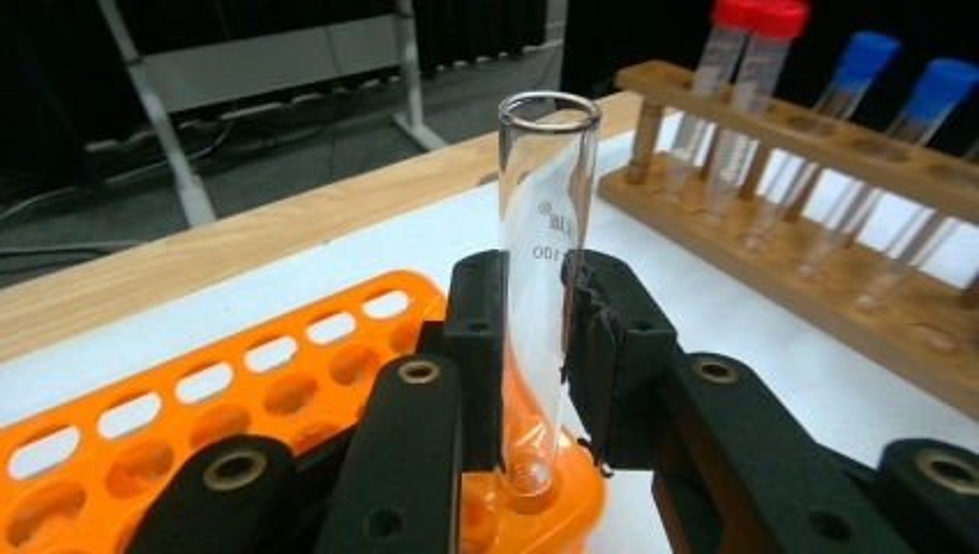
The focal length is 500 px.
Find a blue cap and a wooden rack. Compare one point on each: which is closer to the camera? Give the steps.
Blue cap: at (871, 47), depth ≈ 20.2 cm
Wooden rack: at (915, 335), depth ≈ 22.9 cm
Compare the depths: 20.2 < 22.9
Closer to the camera: blue cap
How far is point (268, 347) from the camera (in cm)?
24.1
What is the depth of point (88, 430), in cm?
15.3
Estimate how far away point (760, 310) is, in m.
0.262
